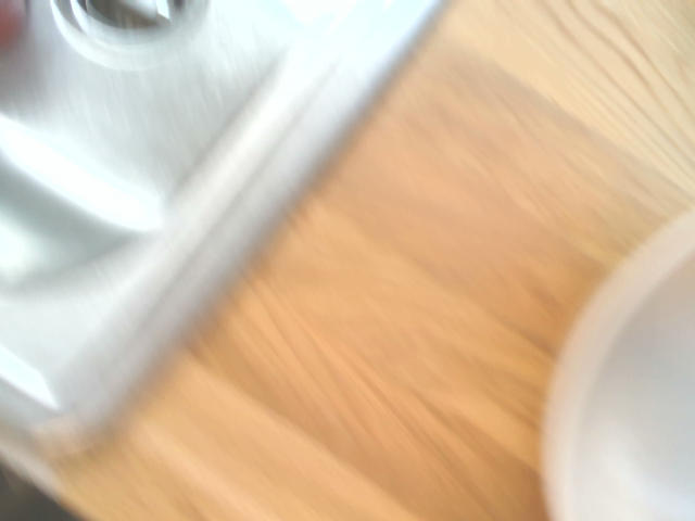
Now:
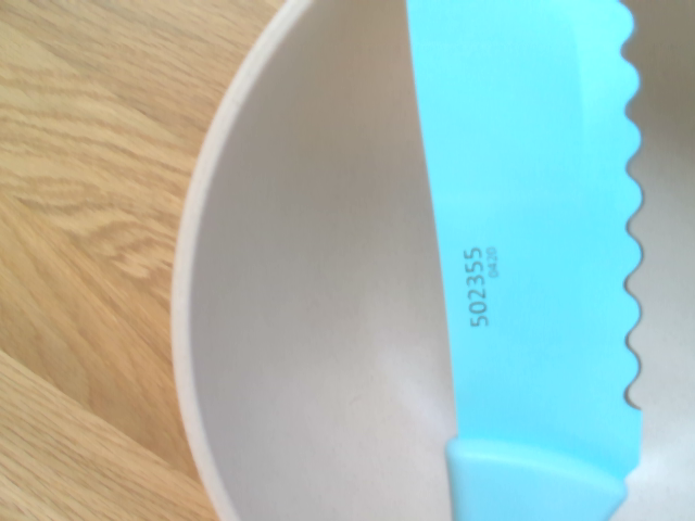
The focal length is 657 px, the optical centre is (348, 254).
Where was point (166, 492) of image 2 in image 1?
out of view
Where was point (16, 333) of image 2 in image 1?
[320, 435]
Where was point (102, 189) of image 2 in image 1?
[396, 328]
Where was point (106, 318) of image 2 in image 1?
[392, 424]
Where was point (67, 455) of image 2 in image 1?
out of view
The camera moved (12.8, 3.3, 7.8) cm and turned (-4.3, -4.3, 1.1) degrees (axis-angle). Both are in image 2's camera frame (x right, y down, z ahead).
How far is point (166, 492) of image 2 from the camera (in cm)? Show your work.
Same point in image 1: out of view, so can't triangulate
Estimated depth: about 23.4 cm
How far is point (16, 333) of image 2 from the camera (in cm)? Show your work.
Same point in image 1: (320, 435)
Lens distortion: small
Without the rotation = (320, 435) rotated by (4.3, 4.3, -1.1) degrees = (372, 383)
Parallax in x = 372 - 16 = 356 px
Pixels from centre = 372 - 348 = 24 px
Depth = (focal length * move right - pixels from centre * move ahead) / parallax = (657 * 12.8 - 24 * 7.8) / 356 = (8409.6 - 187.2) / 356 = 8222.4 / 356 = 23.1 cm
